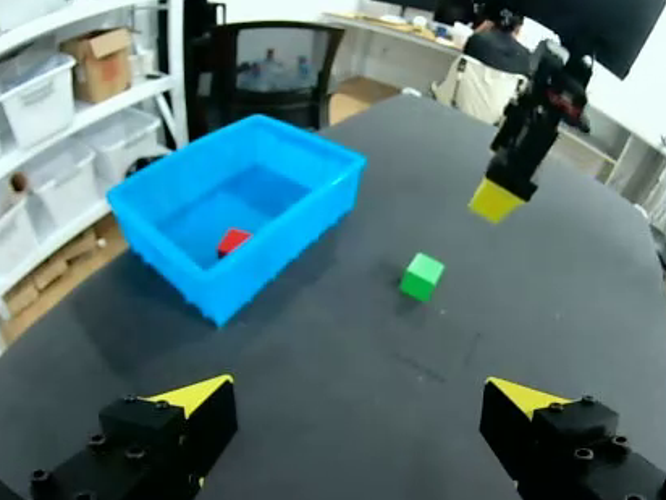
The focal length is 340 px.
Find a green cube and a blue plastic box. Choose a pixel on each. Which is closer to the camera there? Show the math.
Green cube: at (421, 277), depth: about 31.3 cm
Blue plastic box: at (264, 177), depth: about 42.2 cm
Depths: 31.3 < 42.2
Answer: green cube
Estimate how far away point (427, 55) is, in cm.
273.7
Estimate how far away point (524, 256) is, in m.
0.411
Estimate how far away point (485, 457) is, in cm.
22.5
